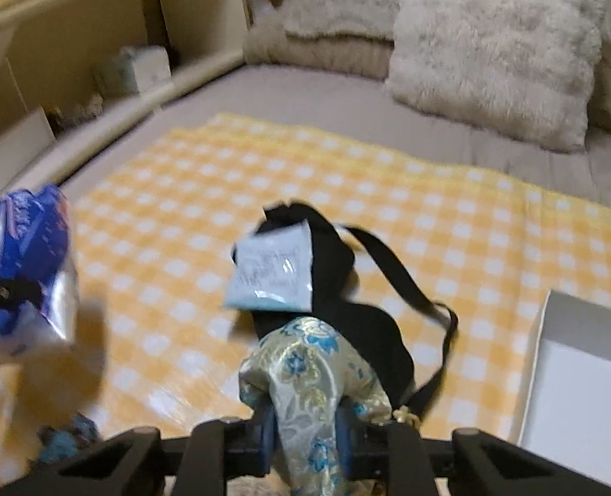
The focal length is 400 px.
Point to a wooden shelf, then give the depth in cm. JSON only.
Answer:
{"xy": [35, 66], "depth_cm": 60.2}

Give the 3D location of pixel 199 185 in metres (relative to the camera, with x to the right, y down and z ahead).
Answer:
(-0.130, -0.080, 0.475)

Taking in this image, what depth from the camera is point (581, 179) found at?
1.486 feet

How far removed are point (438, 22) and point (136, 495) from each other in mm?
702

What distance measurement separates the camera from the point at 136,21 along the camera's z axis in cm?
82.1

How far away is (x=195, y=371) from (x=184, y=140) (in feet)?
1.288

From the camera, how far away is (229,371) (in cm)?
28.4

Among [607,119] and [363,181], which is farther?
[607,119]

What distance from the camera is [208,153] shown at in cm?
53.0

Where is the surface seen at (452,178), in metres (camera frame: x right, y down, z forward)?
(0.178, -0.089, 0.457)

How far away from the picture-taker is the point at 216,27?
2.822ft

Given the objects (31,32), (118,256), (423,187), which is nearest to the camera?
(118,256)

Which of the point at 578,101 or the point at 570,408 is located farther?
the point at 578,101

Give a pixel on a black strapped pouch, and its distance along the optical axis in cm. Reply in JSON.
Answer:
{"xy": [354, 310], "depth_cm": 29.5}

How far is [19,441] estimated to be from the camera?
0.725 feet

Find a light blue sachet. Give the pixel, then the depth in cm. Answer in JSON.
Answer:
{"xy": [274, 273], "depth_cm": 32.0}

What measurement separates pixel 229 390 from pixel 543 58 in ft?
2.016

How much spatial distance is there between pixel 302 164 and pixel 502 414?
0.373m

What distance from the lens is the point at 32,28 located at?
0.558 meters

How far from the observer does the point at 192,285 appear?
34.9cm
